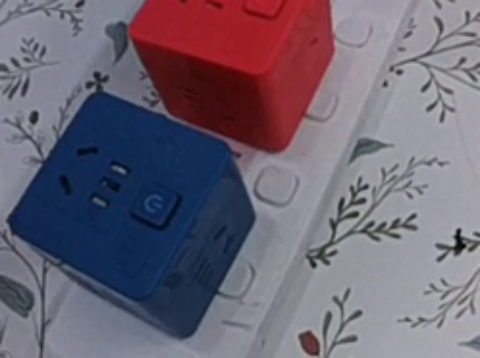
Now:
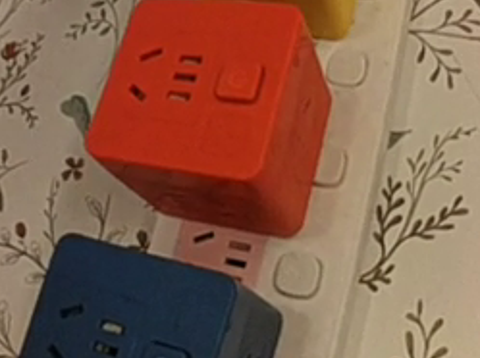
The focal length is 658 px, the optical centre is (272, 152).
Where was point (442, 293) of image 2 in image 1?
[370, 289]
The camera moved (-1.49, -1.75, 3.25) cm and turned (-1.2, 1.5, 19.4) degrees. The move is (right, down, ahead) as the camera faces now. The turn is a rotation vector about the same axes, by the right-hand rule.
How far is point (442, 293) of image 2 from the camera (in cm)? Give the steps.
In image 1: (370, 289)
Lens distortion: too large to triangulate
Estimated depth ~ 24.5 cm
